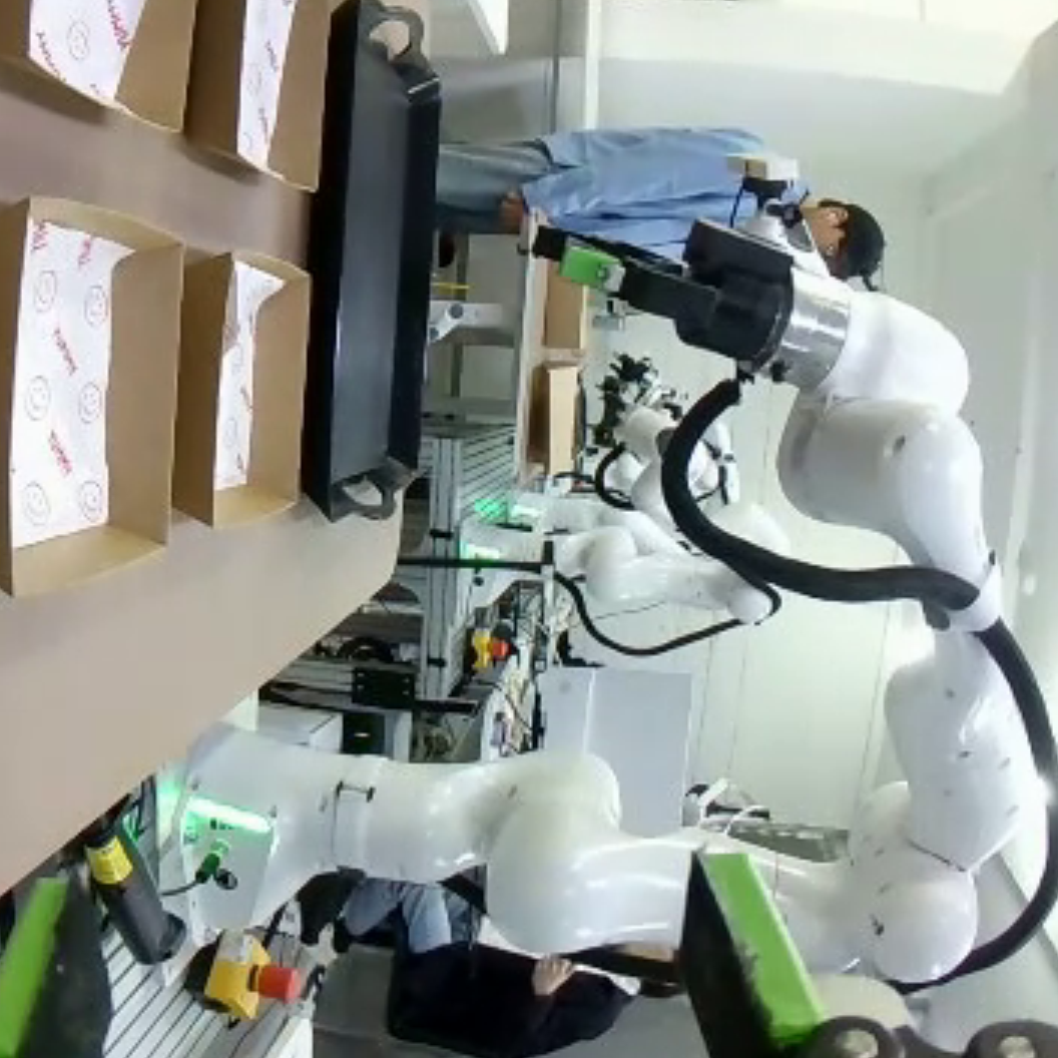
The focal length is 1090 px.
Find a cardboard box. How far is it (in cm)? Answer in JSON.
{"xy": [142, 320], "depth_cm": 48.1}
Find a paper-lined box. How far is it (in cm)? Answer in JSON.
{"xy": [70, 299], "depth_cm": 43.9}
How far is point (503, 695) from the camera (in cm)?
293.3
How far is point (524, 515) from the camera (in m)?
2.842
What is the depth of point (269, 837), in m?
0.941
